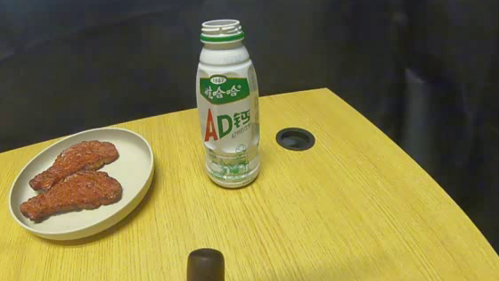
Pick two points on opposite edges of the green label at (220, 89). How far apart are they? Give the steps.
Actual span ~ 4.2 cm
Opposite edges: (200, 89), (249, 89)
Apparent span = 249 - 200 = 49 px
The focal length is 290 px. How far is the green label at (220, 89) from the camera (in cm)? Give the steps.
Depth = focal length * actual span / apparent span = 290 * 4.2 / 49 = 24.9 cm
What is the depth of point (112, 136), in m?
0.397
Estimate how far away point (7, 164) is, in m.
0.430
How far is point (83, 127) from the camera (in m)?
0.516
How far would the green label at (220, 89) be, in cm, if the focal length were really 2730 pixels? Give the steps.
Depth = focal length * actual span / apparent span = 2730 * 4.2 / 49 = 234.0 cm
